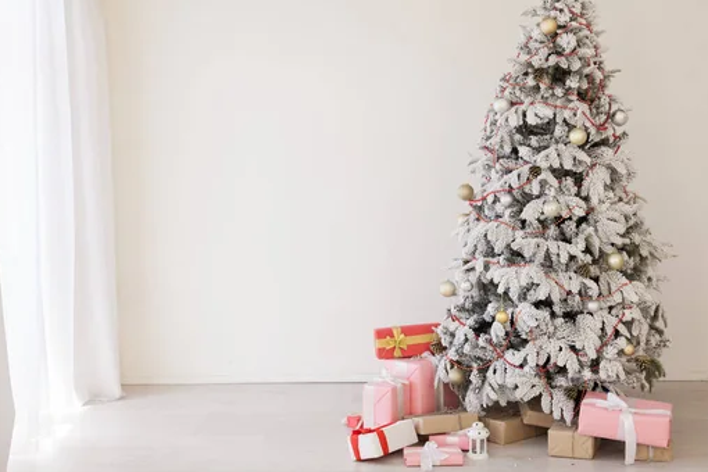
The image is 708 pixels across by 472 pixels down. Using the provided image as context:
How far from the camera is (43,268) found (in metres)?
3.18

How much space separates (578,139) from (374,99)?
120 centimetres

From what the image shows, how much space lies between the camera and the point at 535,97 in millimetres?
2933

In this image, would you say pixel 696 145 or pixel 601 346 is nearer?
pixel 601 346

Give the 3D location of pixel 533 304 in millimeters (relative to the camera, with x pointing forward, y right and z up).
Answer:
(2899, 638, -244)

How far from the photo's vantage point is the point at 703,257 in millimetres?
3725

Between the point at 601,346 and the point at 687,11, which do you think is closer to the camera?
the point at 601,346

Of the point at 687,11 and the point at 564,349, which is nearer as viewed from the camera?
the point at 564,349

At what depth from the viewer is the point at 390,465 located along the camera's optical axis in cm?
274

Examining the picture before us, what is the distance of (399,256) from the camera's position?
3.82m

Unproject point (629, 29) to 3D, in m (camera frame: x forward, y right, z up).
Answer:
(3.68, 1.25, 0.93)

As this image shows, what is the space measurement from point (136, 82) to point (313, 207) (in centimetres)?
101

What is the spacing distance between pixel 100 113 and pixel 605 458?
2551mm

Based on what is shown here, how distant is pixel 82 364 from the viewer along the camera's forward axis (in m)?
3.57

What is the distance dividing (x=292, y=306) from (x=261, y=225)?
1.33 ft

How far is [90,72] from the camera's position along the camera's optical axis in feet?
11.7

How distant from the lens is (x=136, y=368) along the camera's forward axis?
3923 mm

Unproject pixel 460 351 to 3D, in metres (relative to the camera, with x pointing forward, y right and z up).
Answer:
(2.96, 0.38, -0.42)

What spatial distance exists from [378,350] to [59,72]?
5.56 feet

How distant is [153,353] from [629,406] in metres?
2.20

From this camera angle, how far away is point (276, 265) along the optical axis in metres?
3.87
